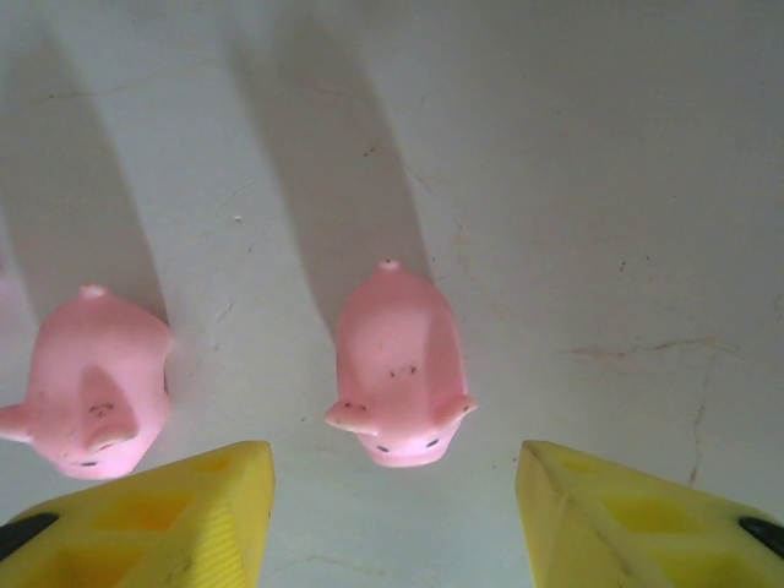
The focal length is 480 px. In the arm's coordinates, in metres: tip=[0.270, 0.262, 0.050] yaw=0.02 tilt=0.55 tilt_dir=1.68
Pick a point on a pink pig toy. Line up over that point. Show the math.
Pink pig toy: at (404, 403)
Spot straight below the gripper: (399, 450)
Error right in the image ≈ 0.001 m
Error up in the image ≈ 0.011 m
Image right, in the arm's axes = (cos(yaw), sin(yaw)) = (cos(0.02), sin(0.02)) = (1.000, 0.020)
Image up, in the arm's axes = (-sin(yaw), cos(yaw)) = (-0.020, 1.000)
Move = error right × image right + error up × image up = 0.001 × (1.000, 0.020) + 0.011 × (-0.020, 1.000) = (0.001, 0.011) m
New position = tip + move = (0.270, 0.262) + (0.001, 0.011) = (0.271, 0.273) m
Length of the move = √(0.001² + 0.011²) = 0.011 m
Lined up to begin with (within 0.02 m)? 0.011 < 0.02, so yes
